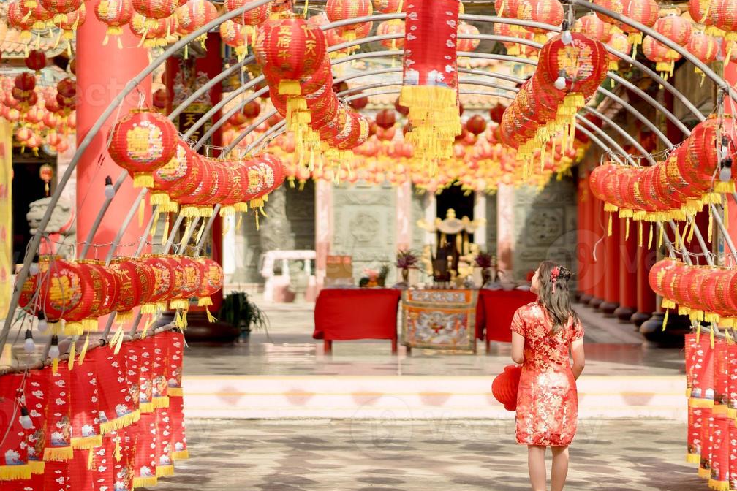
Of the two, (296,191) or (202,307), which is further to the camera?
(296,191)

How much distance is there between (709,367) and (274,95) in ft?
10.7

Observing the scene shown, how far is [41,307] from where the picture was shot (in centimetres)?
596

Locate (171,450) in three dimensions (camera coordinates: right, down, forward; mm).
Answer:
(-1281, 1336, 8397)

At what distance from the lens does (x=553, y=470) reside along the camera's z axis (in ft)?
21.2

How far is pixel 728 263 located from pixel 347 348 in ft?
30.9

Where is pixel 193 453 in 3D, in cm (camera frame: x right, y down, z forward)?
(-128, 152, 940)

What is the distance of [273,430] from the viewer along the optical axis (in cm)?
1082

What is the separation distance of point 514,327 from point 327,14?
13.0 feet

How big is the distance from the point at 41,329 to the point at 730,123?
14.1 metres

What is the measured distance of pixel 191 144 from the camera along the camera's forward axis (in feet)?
24.8

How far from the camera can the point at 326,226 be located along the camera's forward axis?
29814 millimetres

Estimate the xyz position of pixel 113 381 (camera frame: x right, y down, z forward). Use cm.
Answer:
(-130, 70, 661)

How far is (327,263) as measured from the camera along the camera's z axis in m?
26.7

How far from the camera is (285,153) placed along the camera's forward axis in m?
19.7

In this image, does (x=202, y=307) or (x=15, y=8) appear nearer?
(x=15, y=8)

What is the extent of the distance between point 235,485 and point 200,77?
33.6 feet

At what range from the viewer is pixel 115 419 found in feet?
21.7

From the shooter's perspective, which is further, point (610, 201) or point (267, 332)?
point (267, 332)

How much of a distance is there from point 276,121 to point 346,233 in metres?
11.2

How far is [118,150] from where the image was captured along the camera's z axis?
621cm

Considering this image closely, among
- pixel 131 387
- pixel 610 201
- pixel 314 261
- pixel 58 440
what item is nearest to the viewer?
pixel 58 440

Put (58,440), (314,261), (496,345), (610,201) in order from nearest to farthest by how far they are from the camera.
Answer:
(58,440), (610,201), (496,345), (314,261)
